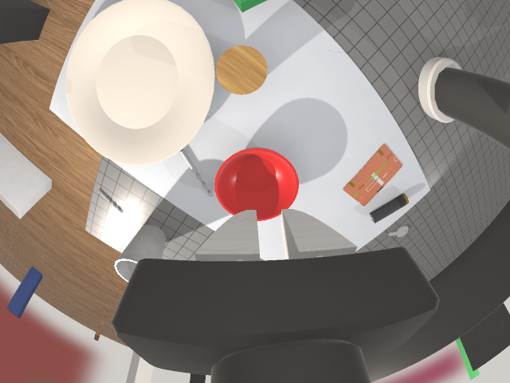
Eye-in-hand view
sideways offset of the drill bit @ (194, 170) from fingertips: 80 millimeters left
the cylinder @ (241, 69) distance (gripper tips): 119 millimeters
tool tip to the drill bit @ (115, 207) along axis: 129 millimeters
